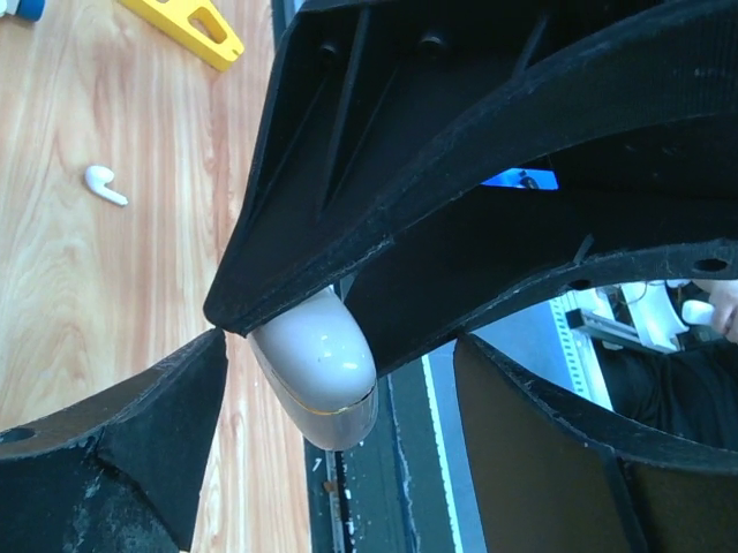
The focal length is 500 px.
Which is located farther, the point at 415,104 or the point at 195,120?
the point at 195,120

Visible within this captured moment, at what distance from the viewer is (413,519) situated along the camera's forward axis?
413 mm

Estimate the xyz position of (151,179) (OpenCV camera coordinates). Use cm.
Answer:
(-16.0, -7.2, 35.8)

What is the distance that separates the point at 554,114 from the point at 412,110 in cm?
3.3

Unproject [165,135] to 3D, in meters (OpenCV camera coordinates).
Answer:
(-0.159, -0.110, 0.382)

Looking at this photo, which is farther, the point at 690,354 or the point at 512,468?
the point at 690,354

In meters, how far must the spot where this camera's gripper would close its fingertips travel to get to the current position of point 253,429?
0.225

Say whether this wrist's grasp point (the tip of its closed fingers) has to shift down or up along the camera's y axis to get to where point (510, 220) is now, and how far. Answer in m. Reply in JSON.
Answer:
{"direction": "up", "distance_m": 0.035}

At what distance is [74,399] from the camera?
10.58 inches

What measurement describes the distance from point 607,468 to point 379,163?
0.235ft

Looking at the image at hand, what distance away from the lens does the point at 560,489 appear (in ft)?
0.263

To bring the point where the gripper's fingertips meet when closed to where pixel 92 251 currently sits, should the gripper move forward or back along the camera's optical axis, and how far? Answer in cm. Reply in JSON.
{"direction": "forward", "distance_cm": 15.8}

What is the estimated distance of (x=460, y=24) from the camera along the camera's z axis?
101mm

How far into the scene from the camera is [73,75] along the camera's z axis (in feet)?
1.124

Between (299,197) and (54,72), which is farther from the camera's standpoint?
(54,72)

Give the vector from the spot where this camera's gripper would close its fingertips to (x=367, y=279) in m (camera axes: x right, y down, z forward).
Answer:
(0.008, -0.018, 0.012)

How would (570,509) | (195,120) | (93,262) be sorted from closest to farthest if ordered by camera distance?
(570,509), (93,262), (195,120)

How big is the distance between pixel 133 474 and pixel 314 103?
94mm

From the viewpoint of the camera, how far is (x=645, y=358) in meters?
1.023

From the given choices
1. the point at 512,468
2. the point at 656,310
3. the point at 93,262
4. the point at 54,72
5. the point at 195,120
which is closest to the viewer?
the point at 512,468

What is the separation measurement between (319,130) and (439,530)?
407 mm

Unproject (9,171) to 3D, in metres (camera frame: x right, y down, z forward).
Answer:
(-0.217, -0.064, 0.289)

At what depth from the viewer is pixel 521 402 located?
97 mm

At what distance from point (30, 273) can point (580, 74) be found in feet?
0.994

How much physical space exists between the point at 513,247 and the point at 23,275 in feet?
0.891

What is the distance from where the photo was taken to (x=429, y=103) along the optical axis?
0.109 metres

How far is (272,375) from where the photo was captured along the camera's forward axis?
11.8 centimetres
